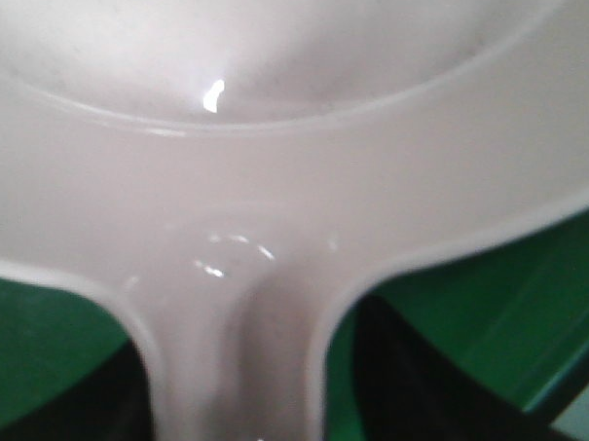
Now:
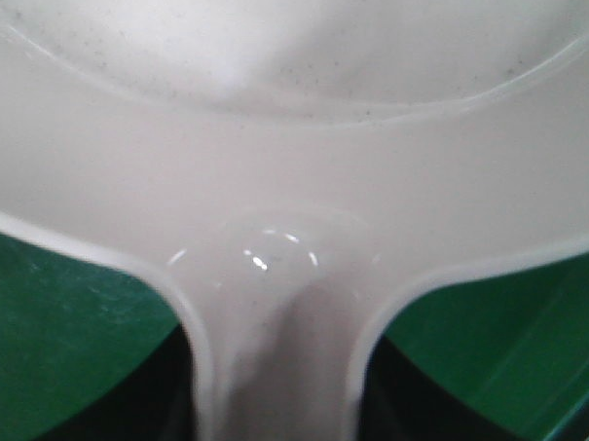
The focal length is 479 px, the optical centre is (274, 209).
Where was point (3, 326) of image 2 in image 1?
out of view
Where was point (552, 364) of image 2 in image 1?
[561, 304]
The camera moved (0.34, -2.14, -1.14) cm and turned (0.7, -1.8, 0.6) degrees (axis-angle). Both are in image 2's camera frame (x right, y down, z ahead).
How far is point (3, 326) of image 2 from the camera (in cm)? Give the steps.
Match in image 1: out of view, so can't triangulate
Depth by eye ≈ 16.5 cm
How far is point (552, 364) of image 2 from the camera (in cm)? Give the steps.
Match in image 1: (561, 304)
Lens distortion: small
Corrected for the turn = (561, 304) rotated by (-0.7, 1.8, -0.6) degrees = (584, 309)
Shift in y = 309 − 364 = -55 px
Pixels from centre = 309 − 209 = 100 px
Depth = (focal length × move down − pixels from centre × move ahead) ÷ shift = (479 × (-2.14) − 100 × (-1.14)) ÷ (-55) = (-1025.06 − (-114)) ÷ (-55) = -911.06 ÷ (-55) = 16.6 cm
